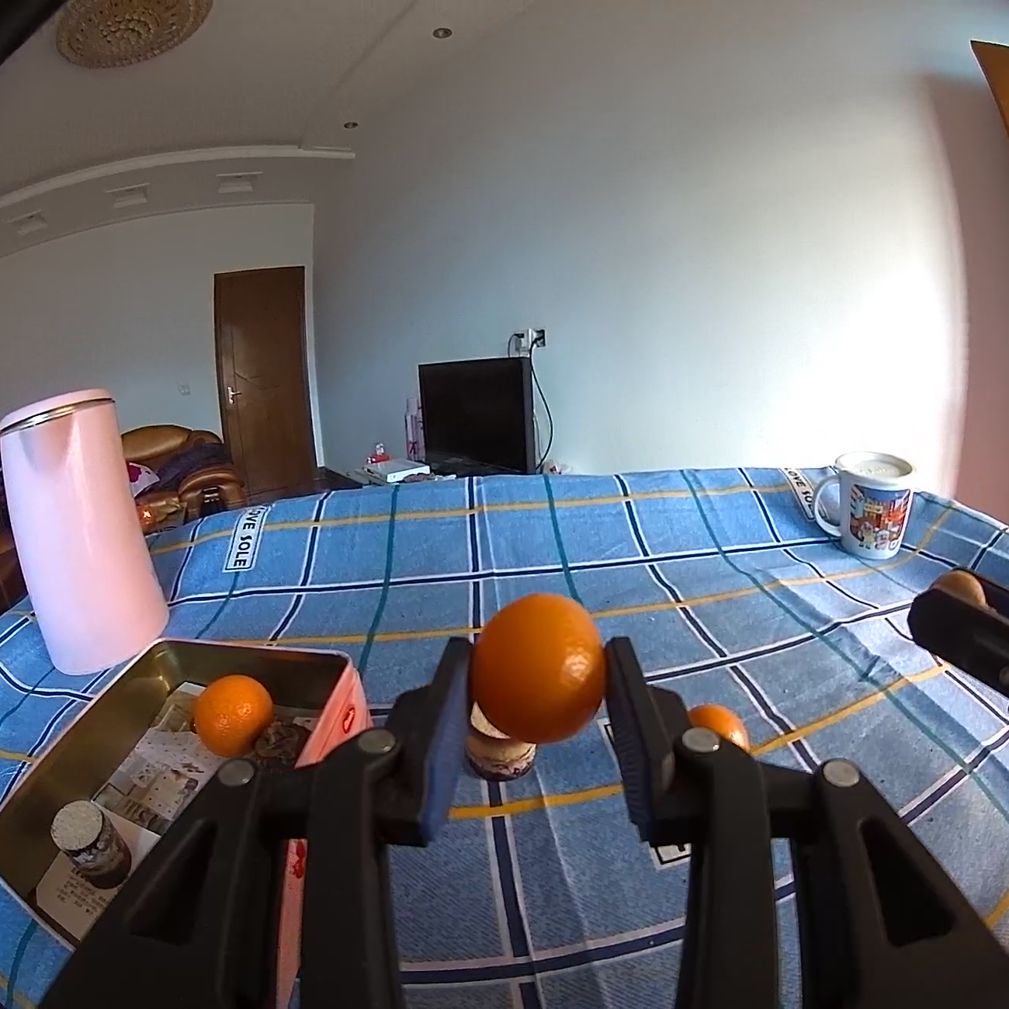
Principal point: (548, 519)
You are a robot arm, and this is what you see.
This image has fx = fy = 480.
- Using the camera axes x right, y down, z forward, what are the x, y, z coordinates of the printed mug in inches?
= (13.2, -1.5, 15.1)
